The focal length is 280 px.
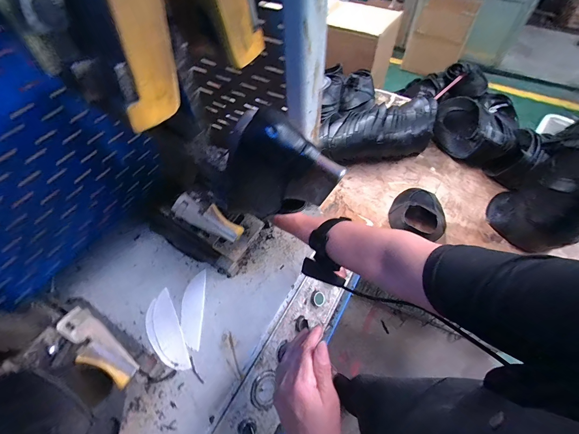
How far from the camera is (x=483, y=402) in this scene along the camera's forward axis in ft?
0.88

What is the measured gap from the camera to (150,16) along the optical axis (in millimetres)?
223

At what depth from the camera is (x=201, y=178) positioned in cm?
46.5

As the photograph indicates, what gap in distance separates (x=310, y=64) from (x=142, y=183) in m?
0.50

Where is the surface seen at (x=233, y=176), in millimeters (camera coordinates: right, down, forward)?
(-78, -56, 387)

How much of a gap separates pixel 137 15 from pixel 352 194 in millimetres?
812

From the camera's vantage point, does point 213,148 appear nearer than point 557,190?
Yes

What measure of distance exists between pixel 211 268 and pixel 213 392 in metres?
0.23

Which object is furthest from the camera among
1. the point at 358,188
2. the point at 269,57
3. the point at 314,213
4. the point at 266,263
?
the point at 358,188

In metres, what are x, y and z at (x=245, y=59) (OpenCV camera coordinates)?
(-0.052, -0.185, 0.328)

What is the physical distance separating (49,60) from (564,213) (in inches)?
37.03

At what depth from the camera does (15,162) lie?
0.47m

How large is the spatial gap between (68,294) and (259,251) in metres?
0.40

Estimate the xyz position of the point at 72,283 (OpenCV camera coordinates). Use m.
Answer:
(-0.453, 0.139, 0.584)

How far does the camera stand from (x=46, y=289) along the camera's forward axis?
1.881ft

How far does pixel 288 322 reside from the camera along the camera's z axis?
0.55 meters

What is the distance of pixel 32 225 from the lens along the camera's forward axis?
523mm

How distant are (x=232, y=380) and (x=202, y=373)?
0.184 ft

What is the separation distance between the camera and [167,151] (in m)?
0.69

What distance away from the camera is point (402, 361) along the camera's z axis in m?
1.25

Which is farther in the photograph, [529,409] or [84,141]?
[84,141]

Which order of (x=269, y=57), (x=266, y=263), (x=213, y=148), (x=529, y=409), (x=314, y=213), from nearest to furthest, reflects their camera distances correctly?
(x=529, y=409), (x=213, y=148), (x=269, y=57), (x=266, y=263), (x=314, y=213)

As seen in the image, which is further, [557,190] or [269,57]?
[557,190]
